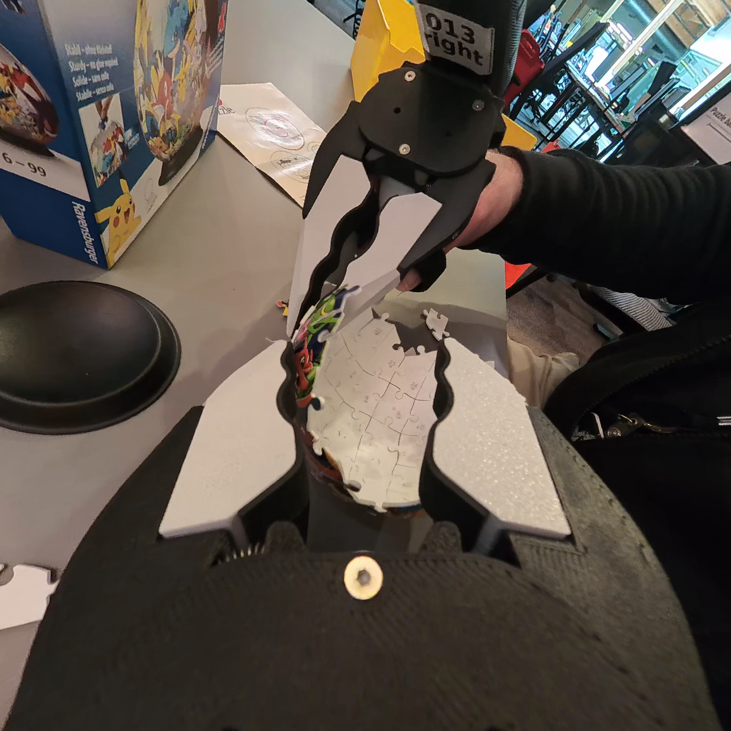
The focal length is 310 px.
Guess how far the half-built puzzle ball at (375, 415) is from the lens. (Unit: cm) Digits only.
18.9
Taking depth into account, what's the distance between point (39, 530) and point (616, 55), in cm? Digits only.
637.3
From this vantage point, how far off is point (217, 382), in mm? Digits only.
191
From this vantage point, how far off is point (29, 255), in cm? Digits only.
17.5
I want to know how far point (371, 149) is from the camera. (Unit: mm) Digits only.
167
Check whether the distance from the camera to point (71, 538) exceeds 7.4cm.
Yes.
